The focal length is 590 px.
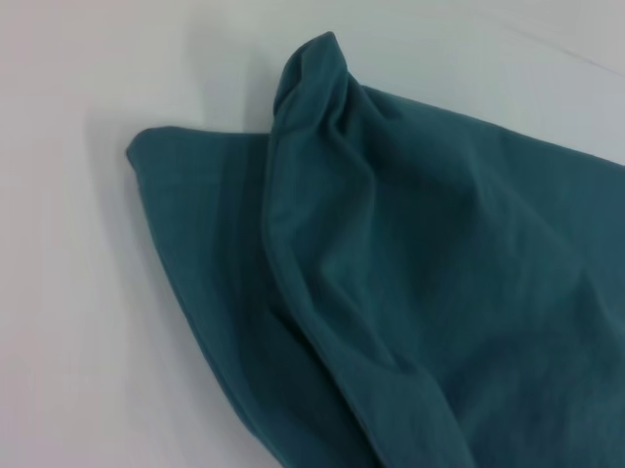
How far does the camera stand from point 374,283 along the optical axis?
0.237m

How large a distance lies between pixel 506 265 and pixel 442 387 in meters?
0.068

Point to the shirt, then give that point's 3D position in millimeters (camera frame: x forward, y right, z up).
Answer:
(391, 273), at (244, 35, -15)

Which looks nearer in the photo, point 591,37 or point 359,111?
point 359,111

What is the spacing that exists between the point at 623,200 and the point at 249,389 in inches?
10.12

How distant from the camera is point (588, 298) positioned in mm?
291

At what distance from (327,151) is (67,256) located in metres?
0.109

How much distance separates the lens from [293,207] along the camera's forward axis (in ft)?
0.754

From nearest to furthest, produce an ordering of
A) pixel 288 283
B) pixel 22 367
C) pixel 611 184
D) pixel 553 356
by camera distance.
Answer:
pixel 22 367 < pixel 288 283 < pixel 553 356 < pixel 611 184

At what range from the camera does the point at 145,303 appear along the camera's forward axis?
0.198 meters

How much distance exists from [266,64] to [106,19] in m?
0.066

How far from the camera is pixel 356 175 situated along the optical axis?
24.7cm

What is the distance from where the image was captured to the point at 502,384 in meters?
0.250

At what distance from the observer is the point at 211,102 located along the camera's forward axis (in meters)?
0.237

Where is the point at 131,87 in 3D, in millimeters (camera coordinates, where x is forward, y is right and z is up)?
(223, -65, 56)

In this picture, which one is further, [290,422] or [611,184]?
[611,184]

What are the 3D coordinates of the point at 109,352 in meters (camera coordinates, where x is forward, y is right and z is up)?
(0.188, -0.062, -0.036)

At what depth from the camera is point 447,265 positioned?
0.256 metres
